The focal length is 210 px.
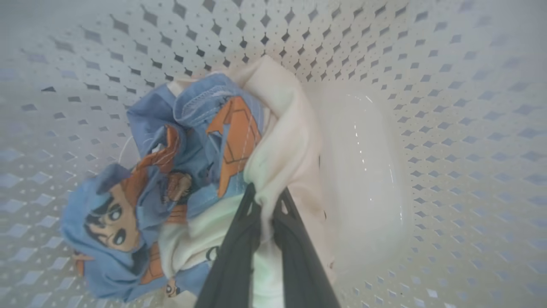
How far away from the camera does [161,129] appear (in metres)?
0.141

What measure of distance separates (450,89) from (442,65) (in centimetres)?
1.8

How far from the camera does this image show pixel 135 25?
0.309 ft

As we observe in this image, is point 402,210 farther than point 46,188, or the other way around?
point 402,210

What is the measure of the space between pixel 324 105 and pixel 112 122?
17.2 cm

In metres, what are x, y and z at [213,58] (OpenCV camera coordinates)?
(-0.040, -0.071, 0.135)

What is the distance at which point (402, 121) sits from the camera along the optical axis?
18.5cm

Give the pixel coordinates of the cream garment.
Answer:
(281,128)

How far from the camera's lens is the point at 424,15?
11.2cm

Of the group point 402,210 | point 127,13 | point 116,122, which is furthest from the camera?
point 402,210

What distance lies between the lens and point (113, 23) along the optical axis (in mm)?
89

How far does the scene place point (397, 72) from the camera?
0.529 feet

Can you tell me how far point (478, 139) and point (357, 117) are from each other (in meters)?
0.090

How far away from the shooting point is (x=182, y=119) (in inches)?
5.47

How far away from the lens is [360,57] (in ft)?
0.518

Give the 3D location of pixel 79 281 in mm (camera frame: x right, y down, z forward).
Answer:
(-120, 70, 121)

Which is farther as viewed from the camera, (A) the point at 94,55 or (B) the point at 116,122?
(B) the point at 116,122

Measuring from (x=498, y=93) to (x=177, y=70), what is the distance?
19.4cm
